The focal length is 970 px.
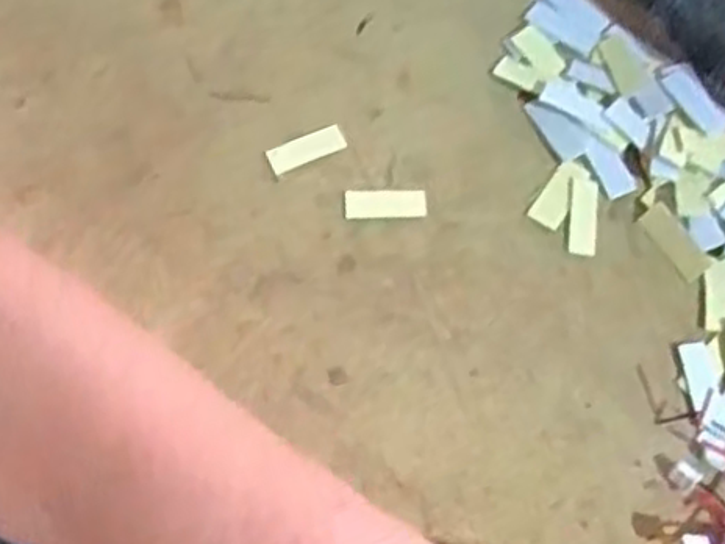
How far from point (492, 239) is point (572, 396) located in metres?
0.059

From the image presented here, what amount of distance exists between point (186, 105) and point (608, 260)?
0.154m

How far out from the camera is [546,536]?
0.299 metres

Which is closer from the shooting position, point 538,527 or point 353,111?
point 538,527

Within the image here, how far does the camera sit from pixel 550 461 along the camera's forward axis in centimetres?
30.6

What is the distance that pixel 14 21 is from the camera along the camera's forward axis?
338 millimetres

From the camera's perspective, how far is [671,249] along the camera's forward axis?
333 mm

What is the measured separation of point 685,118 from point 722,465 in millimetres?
119

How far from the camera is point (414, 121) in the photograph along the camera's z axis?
0.347 meters

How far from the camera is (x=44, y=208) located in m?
0.325

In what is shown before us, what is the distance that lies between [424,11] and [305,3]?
0.044 metres

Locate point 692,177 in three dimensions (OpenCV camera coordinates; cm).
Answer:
(11.2, -3.2, 33.4)

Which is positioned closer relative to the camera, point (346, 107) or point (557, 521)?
point (557, 521)

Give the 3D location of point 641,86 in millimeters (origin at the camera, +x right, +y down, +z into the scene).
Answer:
(99, -66, 348)

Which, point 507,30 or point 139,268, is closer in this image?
point 139,268

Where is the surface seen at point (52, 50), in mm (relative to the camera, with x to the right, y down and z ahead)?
(-109, -78, 336)

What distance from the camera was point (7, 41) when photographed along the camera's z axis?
33.5 centimetres

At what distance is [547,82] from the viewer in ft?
1.146

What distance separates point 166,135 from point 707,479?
20.9 cm

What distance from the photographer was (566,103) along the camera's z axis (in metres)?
0.346

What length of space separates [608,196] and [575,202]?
0.013 metres
